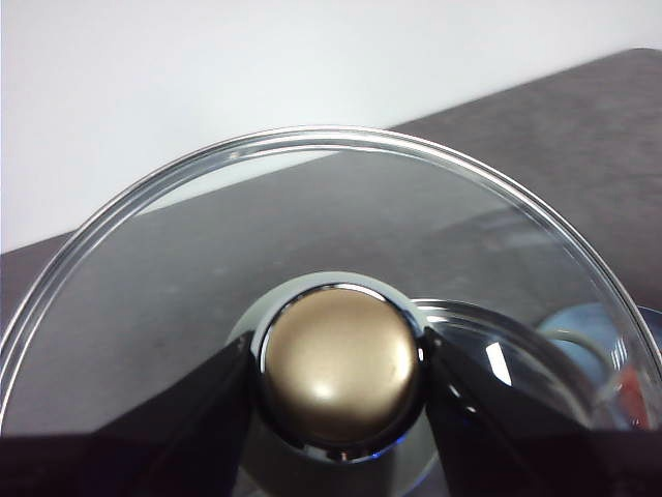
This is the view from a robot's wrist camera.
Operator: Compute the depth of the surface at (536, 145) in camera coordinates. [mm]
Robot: Approximately 804 millimetres.
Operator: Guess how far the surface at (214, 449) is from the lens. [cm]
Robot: 9.4 centimetres.
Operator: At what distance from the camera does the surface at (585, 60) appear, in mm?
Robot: Looks like 980 millimetres.
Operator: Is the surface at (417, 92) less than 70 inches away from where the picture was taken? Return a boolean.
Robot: true
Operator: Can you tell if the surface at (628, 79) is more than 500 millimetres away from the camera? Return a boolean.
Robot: true
